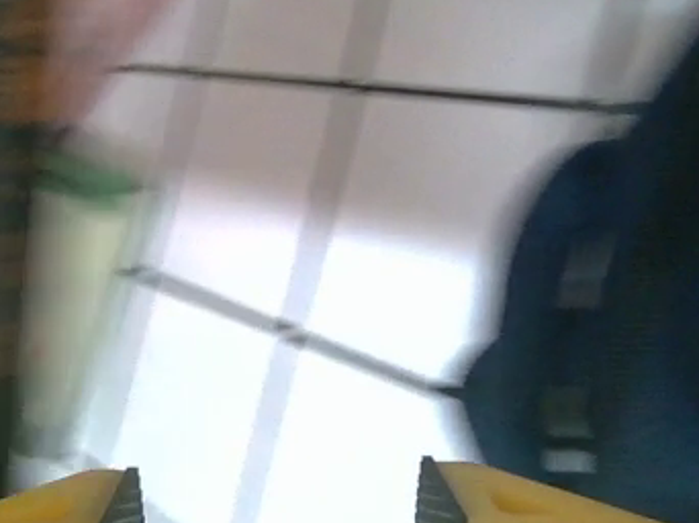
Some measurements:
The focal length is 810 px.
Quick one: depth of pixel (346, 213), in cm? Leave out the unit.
31.0
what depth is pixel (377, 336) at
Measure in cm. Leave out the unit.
29.4
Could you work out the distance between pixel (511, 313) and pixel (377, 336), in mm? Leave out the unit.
59
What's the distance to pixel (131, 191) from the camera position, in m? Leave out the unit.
0.397
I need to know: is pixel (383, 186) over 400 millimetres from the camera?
No.
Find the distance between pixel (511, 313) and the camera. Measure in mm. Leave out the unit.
251
